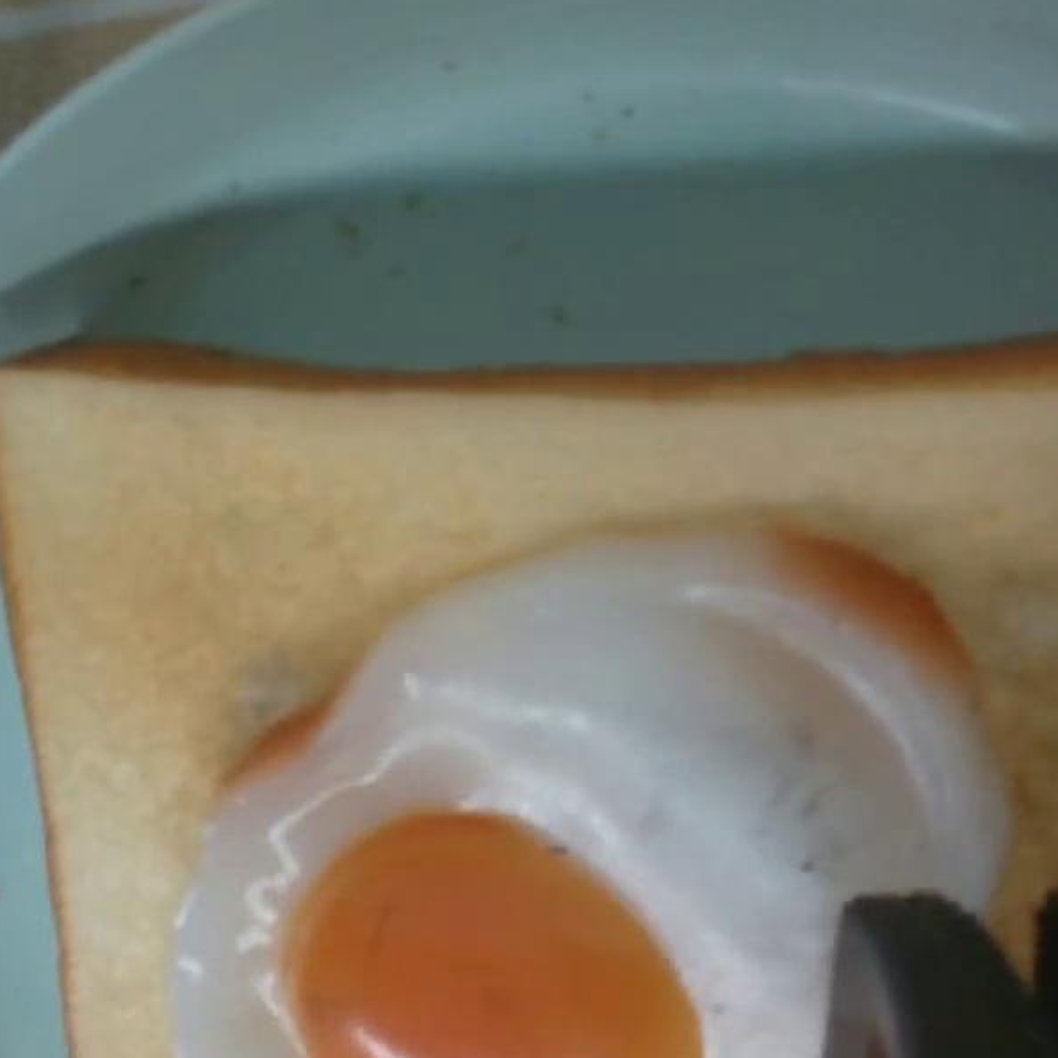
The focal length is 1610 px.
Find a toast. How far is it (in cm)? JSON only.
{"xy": [271, 494], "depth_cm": 14.2}
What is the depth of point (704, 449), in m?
0.127
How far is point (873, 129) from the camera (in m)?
0.130
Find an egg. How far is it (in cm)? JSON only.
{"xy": [522, 960], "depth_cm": 13.1}
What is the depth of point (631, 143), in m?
0.138
